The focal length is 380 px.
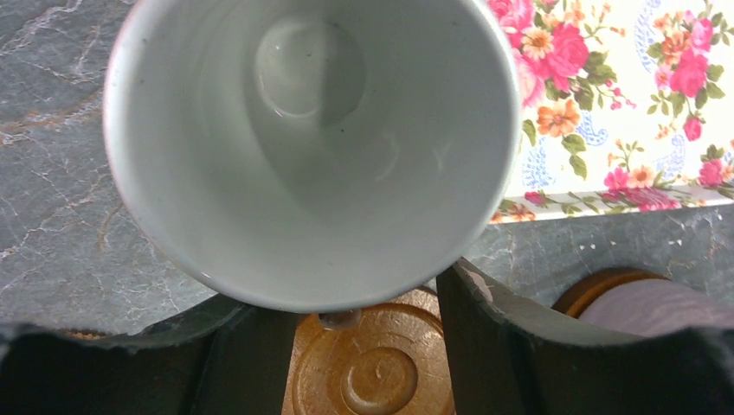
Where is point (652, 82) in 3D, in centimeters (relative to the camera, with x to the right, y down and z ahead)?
(15.4, -7.0, 20.4)

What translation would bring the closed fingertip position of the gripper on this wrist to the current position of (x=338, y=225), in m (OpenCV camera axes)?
(-0.007, -0.014, -0.048)

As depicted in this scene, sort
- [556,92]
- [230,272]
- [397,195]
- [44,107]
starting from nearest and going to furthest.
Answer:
[230,272] → [397,195] → [44,107] → [556,92]

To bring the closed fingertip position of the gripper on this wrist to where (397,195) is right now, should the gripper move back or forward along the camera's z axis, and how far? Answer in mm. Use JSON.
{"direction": "back", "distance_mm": 46}

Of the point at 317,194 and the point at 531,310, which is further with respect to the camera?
the point at 317,194

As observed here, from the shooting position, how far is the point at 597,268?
0.218 m

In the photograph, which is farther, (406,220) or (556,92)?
(556,92)

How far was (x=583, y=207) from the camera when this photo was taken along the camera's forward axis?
0.195 m

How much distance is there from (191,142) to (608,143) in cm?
20.9

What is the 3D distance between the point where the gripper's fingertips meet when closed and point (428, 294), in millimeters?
56

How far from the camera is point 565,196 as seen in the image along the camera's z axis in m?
0.202

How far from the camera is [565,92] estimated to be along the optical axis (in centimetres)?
19.5

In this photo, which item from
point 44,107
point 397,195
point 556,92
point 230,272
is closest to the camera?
point 230,272

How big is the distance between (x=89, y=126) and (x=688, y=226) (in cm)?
32.6

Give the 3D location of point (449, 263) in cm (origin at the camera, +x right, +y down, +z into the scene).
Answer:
(1.8, 1.3, 8.8)

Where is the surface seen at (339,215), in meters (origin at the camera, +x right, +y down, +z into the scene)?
(-0.009, 0.002, 0.104)

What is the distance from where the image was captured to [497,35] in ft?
0.254

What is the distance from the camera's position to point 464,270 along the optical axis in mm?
114

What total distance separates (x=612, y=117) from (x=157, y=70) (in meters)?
0.217

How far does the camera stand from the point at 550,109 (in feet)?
0.638

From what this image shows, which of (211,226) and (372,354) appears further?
(372,354)

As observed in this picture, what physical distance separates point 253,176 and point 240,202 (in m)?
0.012

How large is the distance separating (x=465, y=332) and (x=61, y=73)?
0.188m

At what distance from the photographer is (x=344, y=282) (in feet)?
0.291

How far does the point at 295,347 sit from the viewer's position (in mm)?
180

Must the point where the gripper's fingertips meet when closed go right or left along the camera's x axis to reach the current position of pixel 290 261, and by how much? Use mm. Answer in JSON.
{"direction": "left", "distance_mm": 18}
